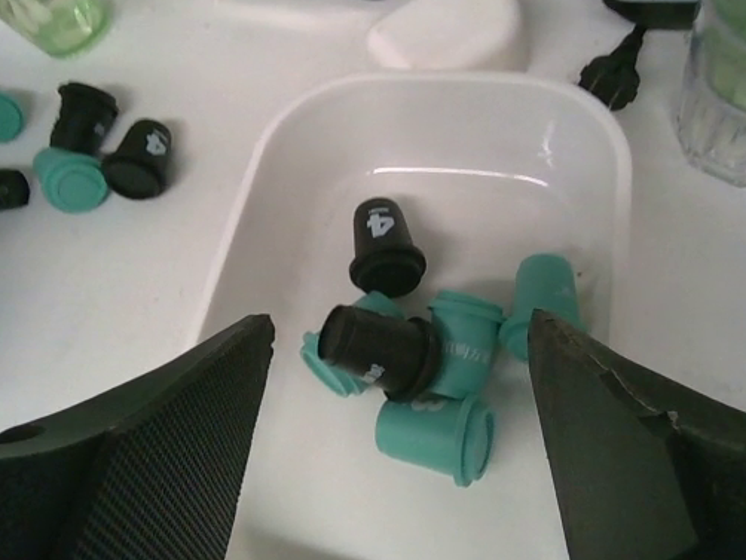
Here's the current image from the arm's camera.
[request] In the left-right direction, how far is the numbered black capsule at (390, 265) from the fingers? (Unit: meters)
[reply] Right by 0.001 metres.
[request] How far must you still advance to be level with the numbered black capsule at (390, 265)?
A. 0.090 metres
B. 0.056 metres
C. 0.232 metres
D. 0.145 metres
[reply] A.
